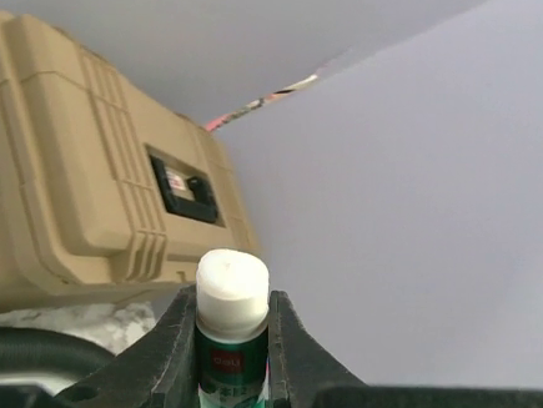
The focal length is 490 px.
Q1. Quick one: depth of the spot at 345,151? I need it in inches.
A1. roughly 31.4 inches

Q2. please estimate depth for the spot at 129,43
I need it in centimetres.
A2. roughly 59.7 centimetres

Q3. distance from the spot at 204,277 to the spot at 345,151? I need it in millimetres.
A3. roughly 702 millimetres

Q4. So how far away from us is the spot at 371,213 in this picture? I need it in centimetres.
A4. roughly 76.5 centimetres

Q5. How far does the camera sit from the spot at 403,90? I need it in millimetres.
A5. roughly 789 millimetres

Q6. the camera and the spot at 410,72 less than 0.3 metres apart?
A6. no

